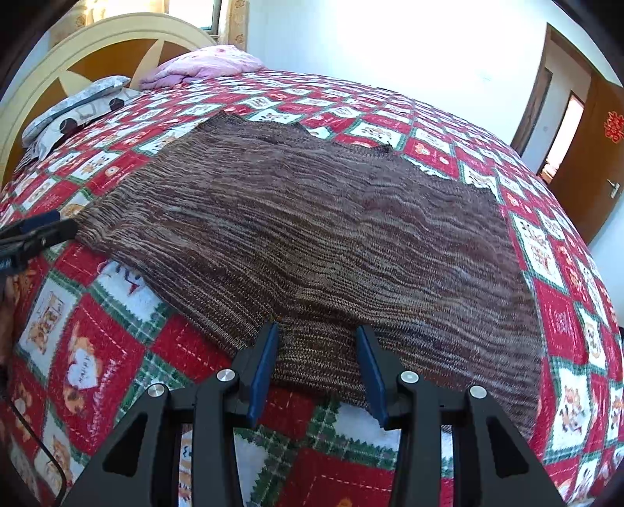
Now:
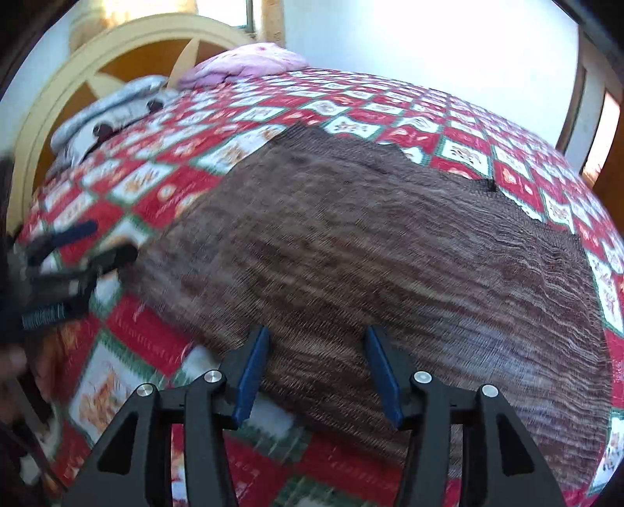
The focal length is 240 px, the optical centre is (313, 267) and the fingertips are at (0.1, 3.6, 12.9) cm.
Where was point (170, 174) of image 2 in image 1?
[117, 158]
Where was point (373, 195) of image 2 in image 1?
[259, 157]
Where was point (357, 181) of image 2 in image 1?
[249, 149]
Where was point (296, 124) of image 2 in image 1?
[219, 114]
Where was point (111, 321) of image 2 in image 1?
[58, 261]
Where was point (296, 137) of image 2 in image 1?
[216, 123]
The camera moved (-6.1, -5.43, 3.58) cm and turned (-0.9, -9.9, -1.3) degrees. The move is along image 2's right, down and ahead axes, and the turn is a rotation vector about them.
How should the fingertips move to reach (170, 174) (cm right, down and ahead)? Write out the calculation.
Match in image 1: (117, 158)
Lens distortion: too large to triangulate
Depth by eye: about 23.7 cm
Right of the camera: about -17.5 cm
Down from the camera: about -11.3 cm
Offset = (right, down, depth) - fingertips = (-17.5, -11.3, 23.7) - (0.1, 3.6, 12.9) = (-17.6, -14.9, 10.8) cm
Between the fingers? no
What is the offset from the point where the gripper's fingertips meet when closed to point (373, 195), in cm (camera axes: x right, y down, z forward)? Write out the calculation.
Match in image 1: (259, 157)
Lens distortion: too large to triangulate
Depth by eye: about 17.8 cm
Right of the camera: about 4.6 cm
Down from the camera: about -5.7 cm
Offset = (right, down, depth) - fingertips = (4.6, -5.7, 17.8) - (0.1, 3.6, 12.9) = (4.5, -9.3, 4.9) cm
Between the fingers? no
